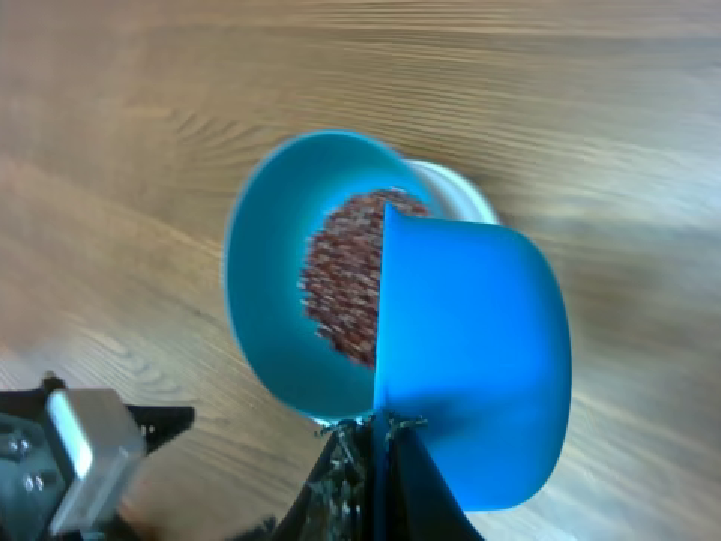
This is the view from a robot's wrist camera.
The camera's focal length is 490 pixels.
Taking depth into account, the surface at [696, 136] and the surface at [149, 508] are 25.2 inches apart.
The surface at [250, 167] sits 18.2 inches from the camera.
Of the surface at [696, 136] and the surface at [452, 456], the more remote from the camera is the surface at [696, 136].
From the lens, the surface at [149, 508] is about 22.7 inches away.
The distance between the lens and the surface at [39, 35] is 27.5 inches.
